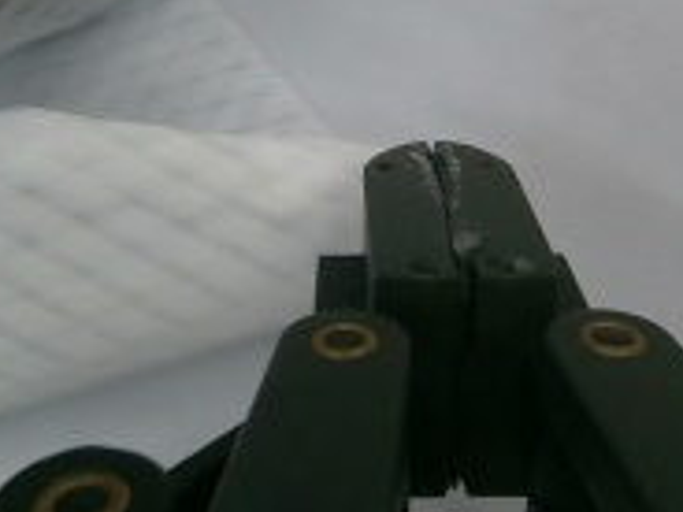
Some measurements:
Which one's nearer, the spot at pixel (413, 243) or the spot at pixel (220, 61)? The spot at pixel (413, 243)
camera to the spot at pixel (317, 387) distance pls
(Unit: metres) Around 0.067 metres
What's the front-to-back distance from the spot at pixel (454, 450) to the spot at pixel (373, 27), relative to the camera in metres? Around 0.057 metres
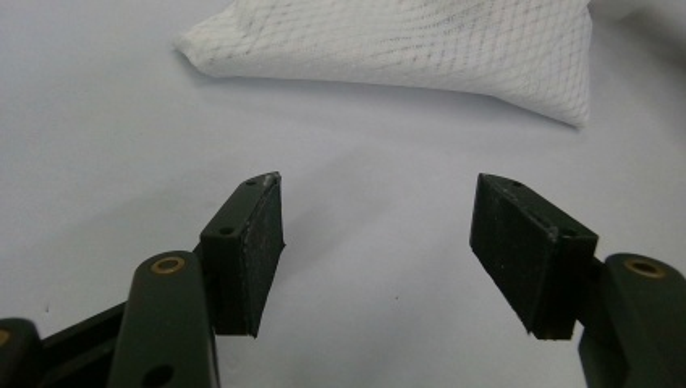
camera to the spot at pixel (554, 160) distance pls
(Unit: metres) Around 0.197 metres
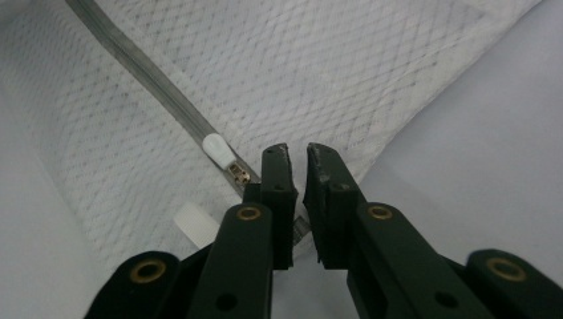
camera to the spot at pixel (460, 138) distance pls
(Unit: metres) Around 0.125 metres
